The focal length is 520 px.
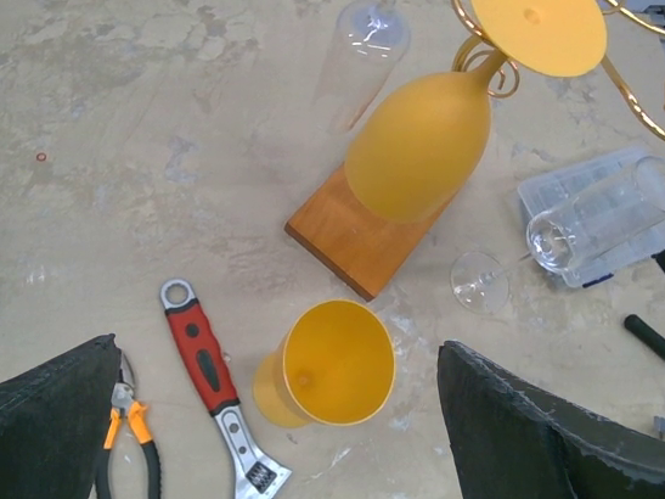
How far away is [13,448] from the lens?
0.09m

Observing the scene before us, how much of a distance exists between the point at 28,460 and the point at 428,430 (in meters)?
0.48

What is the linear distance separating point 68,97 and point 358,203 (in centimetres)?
32.8

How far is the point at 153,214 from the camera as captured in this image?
52.5cm

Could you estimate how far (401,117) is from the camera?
32.5 cm

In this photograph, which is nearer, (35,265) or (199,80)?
(35,265)

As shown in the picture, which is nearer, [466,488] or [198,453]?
[466,488]

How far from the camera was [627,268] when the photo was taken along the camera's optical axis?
67.2 cm

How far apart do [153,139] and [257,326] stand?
0.756 ft

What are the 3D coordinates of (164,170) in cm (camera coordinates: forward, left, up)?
(54.5, 17.8, 8.3)

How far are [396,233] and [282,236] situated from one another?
12.4 centimetres

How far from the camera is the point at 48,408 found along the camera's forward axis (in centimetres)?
10.0

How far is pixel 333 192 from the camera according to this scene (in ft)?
1.86

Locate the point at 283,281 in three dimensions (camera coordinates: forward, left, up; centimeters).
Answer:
(53.8, 5.1, -3.3)

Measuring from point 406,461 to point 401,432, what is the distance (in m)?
0.03

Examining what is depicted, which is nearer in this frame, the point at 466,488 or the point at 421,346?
the point at 466,488

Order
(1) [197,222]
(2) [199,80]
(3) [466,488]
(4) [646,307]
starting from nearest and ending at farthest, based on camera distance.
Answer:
1. (3) [466,488]
2. (1) [197,222]
3. (2) [199,80]
4. (4) [646,307]

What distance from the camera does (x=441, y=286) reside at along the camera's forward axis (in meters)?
0.59

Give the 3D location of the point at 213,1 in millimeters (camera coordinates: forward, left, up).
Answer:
(640, 147, 304)

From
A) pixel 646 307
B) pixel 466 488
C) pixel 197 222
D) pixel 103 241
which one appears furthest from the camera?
pixel 646 307

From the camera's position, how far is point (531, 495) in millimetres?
88

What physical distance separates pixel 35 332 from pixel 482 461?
45.7 centimetres

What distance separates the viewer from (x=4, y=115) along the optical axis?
0.52m
